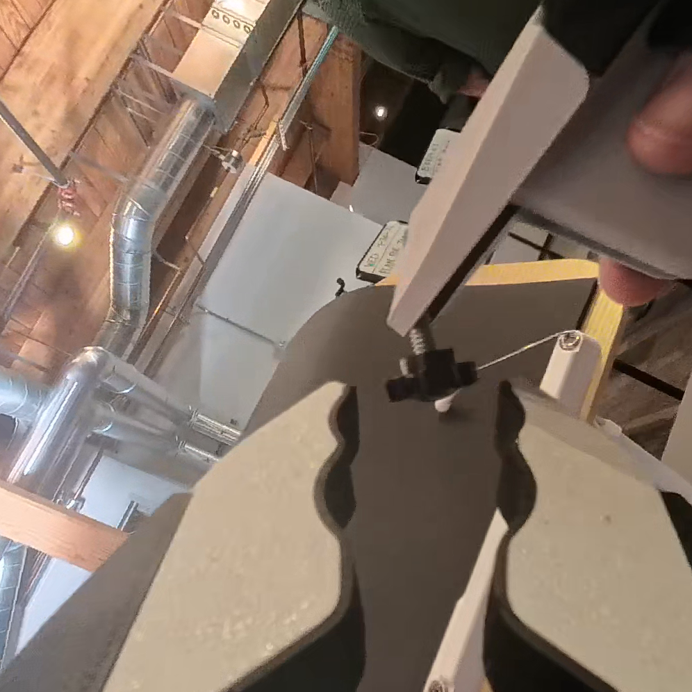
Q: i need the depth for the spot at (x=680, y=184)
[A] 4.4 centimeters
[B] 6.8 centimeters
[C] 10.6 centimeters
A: C
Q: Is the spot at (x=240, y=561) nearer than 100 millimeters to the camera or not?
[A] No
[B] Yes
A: B
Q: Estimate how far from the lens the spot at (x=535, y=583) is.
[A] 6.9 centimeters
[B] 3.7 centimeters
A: A
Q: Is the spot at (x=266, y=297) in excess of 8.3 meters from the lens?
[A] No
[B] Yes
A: A
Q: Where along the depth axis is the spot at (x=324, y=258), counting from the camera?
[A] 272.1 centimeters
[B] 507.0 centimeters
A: B
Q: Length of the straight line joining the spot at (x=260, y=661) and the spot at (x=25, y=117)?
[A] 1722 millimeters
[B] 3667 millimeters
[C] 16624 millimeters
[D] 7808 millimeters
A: B
